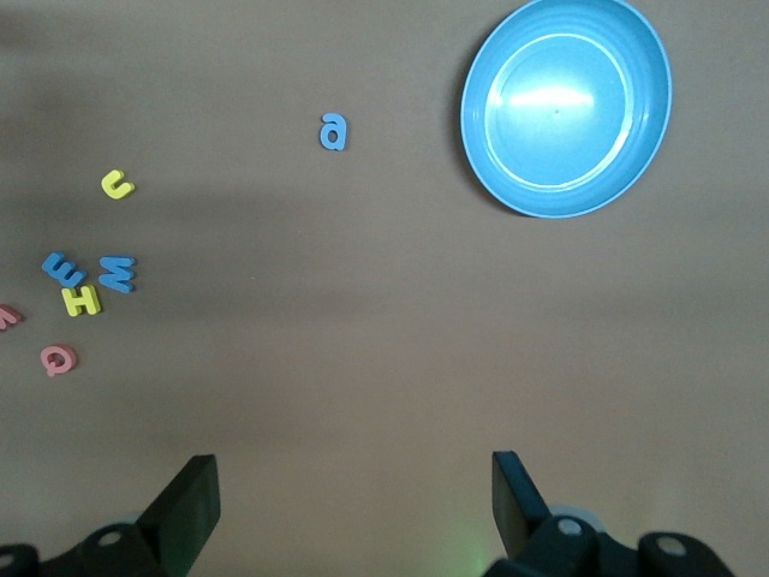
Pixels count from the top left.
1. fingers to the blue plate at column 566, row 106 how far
The blue plate at column 566, row 106 is 41 centimetres away.
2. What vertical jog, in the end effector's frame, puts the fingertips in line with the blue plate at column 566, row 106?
Move 20 centimetres up.
